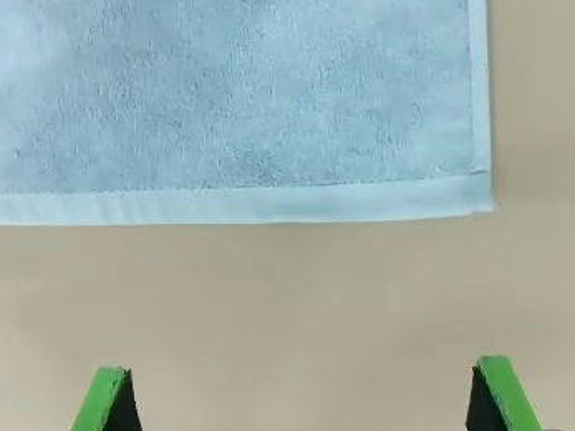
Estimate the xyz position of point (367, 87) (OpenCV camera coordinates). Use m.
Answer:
(0.034, -0.056, 0.255)

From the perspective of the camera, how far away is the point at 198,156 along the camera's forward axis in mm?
274

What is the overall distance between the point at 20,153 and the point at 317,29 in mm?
161

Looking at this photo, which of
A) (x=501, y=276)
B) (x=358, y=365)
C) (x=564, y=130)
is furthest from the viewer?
(x=358, y=365)

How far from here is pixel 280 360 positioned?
1.005ft

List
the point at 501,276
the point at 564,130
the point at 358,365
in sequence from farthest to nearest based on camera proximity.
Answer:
the point at 358,365 → the point at 501,276 → the point at 564,130

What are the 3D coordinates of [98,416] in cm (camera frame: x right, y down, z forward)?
(-3.9, 4.1, 11.5)

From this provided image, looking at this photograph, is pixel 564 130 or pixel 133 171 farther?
pixel 133 171

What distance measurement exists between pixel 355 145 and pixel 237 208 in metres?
0.06

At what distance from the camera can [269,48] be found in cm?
25.3

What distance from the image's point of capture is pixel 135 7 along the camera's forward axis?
0.26 meters

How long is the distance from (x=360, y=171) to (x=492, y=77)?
7.3cm

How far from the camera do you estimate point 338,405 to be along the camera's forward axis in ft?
1.02

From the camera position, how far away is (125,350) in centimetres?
31.7

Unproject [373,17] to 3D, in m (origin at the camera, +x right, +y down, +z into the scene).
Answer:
(0.036, -0.084, 0.244)

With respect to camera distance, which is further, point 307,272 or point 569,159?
point 307,272

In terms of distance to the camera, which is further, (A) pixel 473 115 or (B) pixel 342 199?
(B) pixel 342 199

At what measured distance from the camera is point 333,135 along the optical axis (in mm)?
264

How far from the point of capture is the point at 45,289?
1.020 ft

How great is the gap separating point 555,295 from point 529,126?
87mm

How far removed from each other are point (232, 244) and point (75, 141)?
92 millimetres

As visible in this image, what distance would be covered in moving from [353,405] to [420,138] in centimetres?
14.7

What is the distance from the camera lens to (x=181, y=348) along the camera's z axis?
12.28 inches
